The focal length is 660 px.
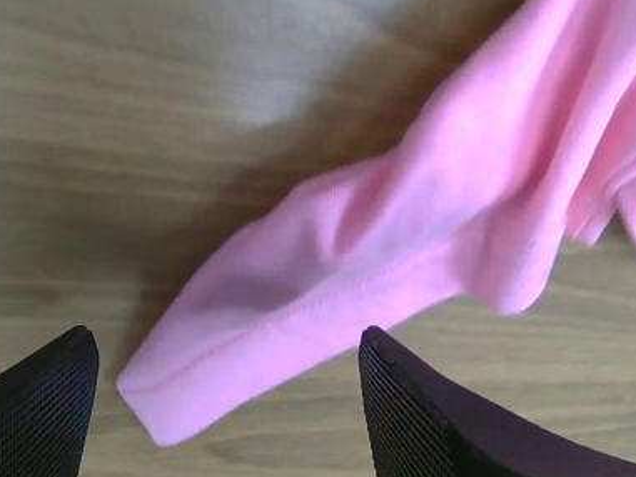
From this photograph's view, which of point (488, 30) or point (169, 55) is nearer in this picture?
point (169, 55)

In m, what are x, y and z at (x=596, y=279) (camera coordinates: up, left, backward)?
(-0.013, -0.089, -0.218)

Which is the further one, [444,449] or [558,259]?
[558,259]

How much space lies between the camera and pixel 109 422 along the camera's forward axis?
0.580ft

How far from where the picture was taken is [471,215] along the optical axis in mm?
165

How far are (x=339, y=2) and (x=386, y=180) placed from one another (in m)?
0.041

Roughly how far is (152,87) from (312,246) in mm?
50

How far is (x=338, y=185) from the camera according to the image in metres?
0.146

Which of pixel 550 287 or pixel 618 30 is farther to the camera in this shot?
pixel 550 287

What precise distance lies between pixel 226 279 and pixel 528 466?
9.4cm

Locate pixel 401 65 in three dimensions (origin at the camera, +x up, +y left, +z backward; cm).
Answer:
(4.1, -2.0, -16.0)

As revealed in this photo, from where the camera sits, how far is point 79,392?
0.130m

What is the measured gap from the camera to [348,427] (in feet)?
0.689

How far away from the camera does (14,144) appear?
136 millimetres

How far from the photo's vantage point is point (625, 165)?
15.4 centimetres

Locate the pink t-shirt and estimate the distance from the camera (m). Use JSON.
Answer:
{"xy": [498, 187], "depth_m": 0.158}

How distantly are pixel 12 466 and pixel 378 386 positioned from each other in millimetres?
68

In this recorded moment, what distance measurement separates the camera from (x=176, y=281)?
16.4cm
